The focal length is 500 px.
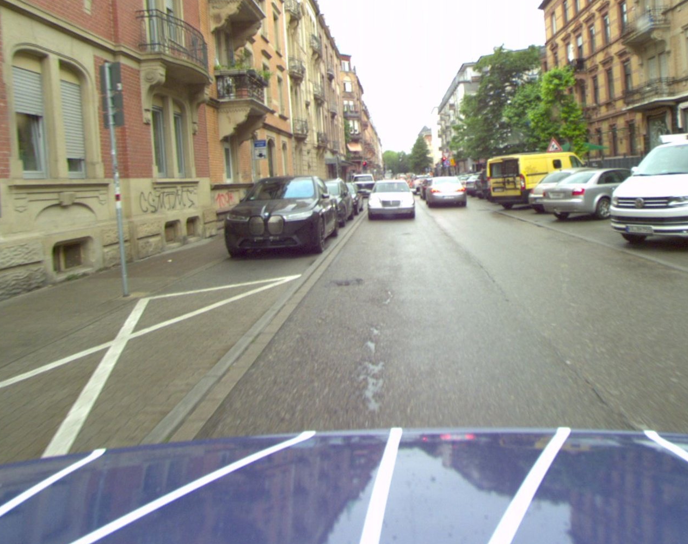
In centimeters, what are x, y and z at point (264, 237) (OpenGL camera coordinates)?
(-146, 70, -980)

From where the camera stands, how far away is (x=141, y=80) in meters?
11.0

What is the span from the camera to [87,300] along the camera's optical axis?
802 cm

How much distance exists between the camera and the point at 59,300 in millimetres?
8212

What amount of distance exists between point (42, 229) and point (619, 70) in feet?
103

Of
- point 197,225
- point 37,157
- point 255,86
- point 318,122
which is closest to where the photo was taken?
point 37,157

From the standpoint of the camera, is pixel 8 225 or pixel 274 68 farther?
pixel 274 68

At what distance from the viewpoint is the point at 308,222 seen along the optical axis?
10017mm

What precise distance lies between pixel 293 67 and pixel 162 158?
57.1 ft

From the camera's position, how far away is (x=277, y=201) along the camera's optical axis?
494 inches

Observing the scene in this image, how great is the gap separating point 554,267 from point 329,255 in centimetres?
483

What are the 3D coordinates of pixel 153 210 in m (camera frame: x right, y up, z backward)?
(-4.28, 1.46, -11.84)

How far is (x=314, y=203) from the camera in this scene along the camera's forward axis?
1111 centimetres

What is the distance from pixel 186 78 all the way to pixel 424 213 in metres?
11.8

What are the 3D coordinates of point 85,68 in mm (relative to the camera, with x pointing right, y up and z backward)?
(-4842, 3869, -9426)

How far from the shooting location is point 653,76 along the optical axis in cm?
2388

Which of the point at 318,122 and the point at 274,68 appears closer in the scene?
the point at 274,68

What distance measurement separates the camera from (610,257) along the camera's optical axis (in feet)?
28.7

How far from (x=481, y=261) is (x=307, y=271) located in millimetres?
3246

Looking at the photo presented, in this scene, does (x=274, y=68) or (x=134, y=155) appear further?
(x=274, y=68)

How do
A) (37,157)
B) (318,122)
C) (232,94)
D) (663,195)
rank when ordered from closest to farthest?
(663,195)
(37,157)
(232,94)
(318,122)

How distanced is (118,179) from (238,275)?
11.7 ft

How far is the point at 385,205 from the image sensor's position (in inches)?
696
